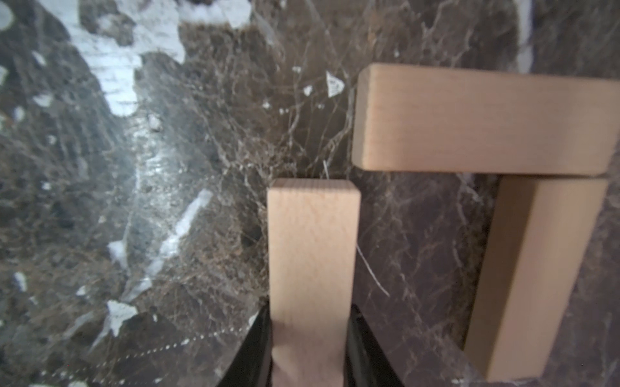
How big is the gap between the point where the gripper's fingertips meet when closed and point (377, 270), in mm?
36

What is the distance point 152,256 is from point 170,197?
2.5 cm

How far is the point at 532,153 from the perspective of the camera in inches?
2.85

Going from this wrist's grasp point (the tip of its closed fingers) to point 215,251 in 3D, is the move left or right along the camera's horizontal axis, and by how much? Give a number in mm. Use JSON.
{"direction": "left", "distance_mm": 38}

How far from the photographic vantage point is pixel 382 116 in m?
0.07

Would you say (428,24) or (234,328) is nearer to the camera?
(428,24)

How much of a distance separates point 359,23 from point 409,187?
2.27 inches

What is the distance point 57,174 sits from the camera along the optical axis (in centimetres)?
7.5

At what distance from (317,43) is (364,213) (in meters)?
0.06

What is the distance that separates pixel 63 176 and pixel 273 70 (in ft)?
0.26

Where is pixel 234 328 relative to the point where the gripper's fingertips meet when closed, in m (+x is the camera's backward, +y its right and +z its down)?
(-0.002, -0.034, 0.006)

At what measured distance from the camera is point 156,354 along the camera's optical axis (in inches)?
3.84

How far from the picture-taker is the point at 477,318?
0.10 m

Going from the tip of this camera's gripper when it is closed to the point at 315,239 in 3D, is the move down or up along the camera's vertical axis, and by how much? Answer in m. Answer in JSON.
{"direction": "up", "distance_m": 0.037}

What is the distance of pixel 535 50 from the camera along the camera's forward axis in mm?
78

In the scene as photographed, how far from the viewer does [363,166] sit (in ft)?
0.23

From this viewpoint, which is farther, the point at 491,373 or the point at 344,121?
the point at 491,373

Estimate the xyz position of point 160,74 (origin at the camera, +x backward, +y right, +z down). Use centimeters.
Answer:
(-7.0, -4.7, -3.6)

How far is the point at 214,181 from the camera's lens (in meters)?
0.08

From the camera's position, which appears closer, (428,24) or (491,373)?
(428,24)

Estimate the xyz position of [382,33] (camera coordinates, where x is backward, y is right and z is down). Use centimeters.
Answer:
(-7.3, 2.5, -5.0)

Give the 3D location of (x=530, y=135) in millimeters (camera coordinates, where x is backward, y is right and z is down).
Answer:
(-71, 73, -18)

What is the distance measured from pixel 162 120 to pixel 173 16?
2.9 cm

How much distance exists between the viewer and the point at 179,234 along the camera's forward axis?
0.08 m

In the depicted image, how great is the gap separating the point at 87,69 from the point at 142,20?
0.075ft
